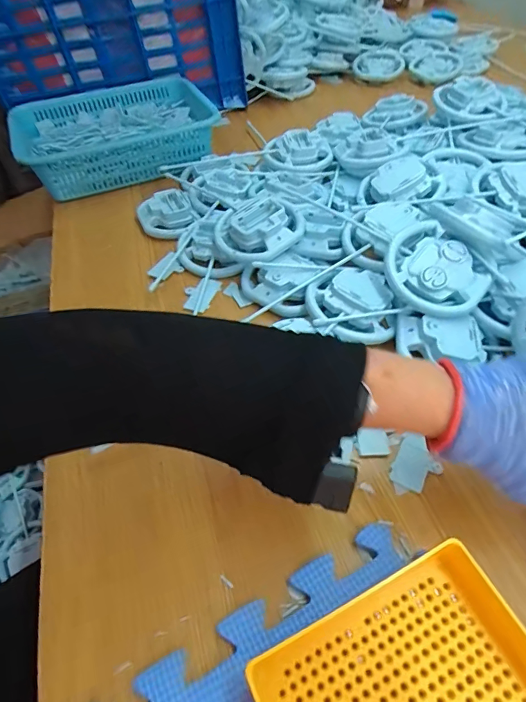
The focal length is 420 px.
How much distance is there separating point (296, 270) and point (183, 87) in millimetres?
509

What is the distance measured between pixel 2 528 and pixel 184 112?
2.567ft

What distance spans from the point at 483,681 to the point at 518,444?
0.137m

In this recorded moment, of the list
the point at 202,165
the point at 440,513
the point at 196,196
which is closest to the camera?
the point at 440,513

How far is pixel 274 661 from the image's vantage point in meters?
0.249

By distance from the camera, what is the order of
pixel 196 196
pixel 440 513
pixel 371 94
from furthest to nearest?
1. pixel 371 94
2. pixel 196 196
3. pixel 440 513

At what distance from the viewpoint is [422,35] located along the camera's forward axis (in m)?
1.115

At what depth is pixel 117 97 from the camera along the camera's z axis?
768mm

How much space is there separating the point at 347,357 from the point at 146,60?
0.784 m

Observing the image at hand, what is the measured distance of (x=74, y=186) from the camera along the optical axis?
623 millimetres

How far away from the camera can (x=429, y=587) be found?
27.0 centimetres

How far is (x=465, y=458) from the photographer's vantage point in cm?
25.1

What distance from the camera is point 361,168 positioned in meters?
0.590

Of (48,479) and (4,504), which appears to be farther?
(4,504)

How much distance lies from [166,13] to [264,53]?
0.225 metres

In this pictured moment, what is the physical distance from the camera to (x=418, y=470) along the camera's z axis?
13.30 inches

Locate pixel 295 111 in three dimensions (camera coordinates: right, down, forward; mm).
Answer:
(77, -565, 977)

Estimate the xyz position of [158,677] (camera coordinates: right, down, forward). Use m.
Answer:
(-0.064, 0.199, 0.257)

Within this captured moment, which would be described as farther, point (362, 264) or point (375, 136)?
point (375, 136)

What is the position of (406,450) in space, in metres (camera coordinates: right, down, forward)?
(0.119, 0.082, 0.346)

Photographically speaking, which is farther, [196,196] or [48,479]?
[196,196]

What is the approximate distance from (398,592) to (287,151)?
22.95 inches

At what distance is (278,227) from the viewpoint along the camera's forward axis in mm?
473
